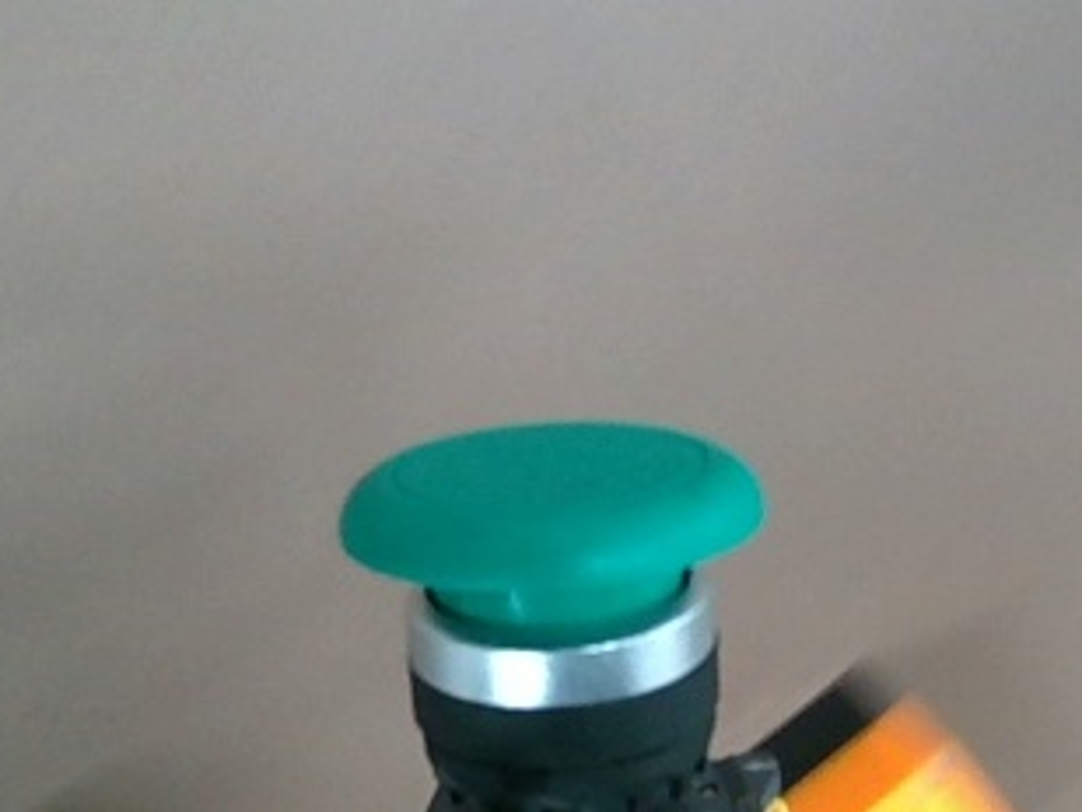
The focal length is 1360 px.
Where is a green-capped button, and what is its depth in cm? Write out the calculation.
Pixel: (555, 537)
Endpoints: (341, 535), (751, 535)
Span in pixels = 751 − 341 = 410 px
Actual span ≈ 3.9 cm
Depth = focal length × actual span ÷ span in pixels = 1360 × 3.9 ÷ 410 = 12.9 cm
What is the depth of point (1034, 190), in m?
0.408
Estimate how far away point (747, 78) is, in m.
0.375
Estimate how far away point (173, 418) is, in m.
0.365
